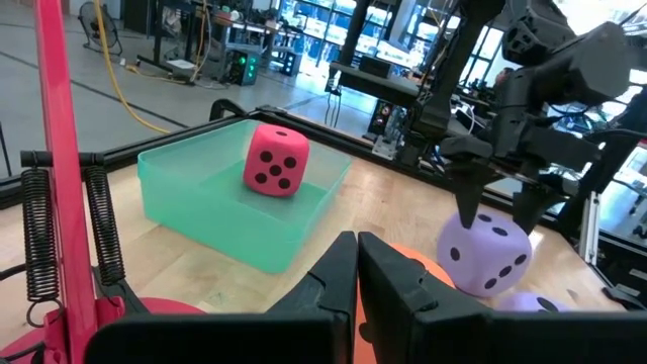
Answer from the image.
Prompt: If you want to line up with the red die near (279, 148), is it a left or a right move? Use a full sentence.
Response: Relative to the gripper, the red die near (279, 148) is on the left.

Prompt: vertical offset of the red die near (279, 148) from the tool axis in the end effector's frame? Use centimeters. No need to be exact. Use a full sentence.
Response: The up/down move of the end effector in its own frame that lines it up with the red die near (279, 148) is 5 cm down.

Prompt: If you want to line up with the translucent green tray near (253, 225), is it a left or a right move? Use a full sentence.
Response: Relative to the gripper, the translucent green tray near (253, 225) is on the left.

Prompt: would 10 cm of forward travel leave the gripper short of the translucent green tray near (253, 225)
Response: Yep

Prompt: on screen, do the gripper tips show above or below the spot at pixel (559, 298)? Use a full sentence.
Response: The gripper tips appear above the spot at pixel (559, 298) in the camera image.

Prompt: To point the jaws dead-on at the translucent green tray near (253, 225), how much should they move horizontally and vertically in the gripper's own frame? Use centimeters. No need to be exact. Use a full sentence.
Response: Aligning the claw with the translucent green tray near (253, 225) in the tool frame takes 8 cm to the left and 9 cm down.

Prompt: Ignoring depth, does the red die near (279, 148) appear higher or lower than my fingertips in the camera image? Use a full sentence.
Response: In the camera image, the red die near (279, 148) appears higher than the fingertips.

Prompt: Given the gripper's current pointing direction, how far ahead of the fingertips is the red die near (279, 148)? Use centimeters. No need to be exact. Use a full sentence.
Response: To be level with the red die near (279, 148), the gripper must still advance 33 cm.

